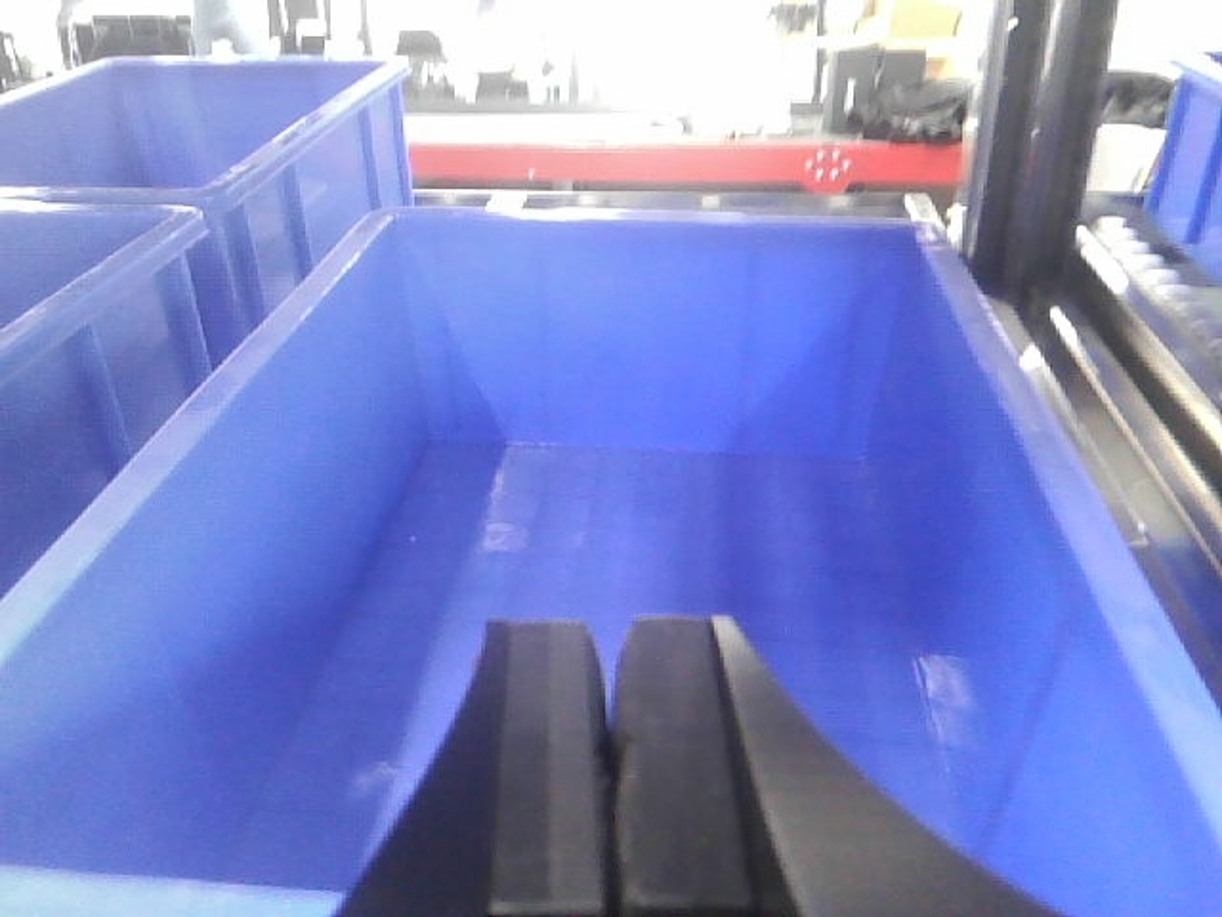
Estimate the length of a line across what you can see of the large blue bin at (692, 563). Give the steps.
True size ≈ 35.5 cm
Edge pixels: (41, 562), (1135, 564)
Size in the image = sqrt((1135 - 41)^2 + (564 - 562)^2) = 1094 px
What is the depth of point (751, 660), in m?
0.105
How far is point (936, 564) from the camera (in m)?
0.482
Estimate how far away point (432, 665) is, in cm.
49.3
